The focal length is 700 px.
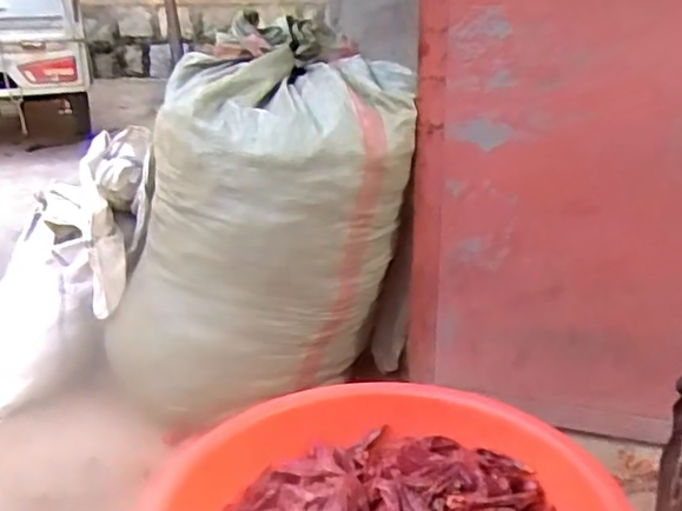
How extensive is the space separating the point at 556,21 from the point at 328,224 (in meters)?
0.482

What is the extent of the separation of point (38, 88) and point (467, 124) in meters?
2.029

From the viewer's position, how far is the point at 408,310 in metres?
1.412

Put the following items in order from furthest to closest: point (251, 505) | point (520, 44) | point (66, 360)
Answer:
point (66, 360)
point (520, 44)
point (251, 505)

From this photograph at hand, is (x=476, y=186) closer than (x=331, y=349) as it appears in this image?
Yes

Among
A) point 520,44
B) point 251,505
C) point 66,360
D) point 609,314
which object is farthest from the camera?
point 66,360

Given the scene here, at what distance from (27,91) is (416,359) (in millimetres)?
2009

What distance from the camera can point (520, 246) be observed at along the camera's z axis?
4.107 feet

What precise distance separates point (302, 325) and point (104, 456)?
1.441 ft

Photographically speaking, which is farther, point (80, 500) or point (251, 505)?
point (80, 500)

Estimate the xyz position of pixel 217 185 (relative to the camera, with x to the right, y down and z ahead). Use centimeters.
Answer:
(-21.0, -11.9, 118.7)

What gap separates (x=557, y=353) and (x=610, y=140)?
0.414 meters

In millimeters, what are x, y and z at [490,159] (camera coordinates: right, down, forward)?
(250, -161, 1185)

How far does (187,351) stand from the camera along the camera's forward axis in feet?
4.393

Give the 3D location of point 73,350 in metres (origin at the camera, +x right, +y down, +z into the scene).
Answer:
(-0.558, 0.198, 1.448)

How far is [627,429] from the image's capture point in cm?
130.0

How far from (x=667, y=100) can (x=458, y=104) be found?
331 mm

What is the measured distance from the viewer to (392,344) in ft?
4.802

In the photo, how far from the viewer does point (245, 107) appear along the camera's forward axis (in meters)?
1.196

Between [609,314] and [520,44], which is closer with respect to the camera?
[520,44]

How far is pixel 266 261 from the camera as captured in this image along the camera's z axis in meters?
1.222

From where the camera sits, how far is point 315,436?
1.134 metres

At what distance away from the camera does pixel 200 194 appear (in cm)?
121.4
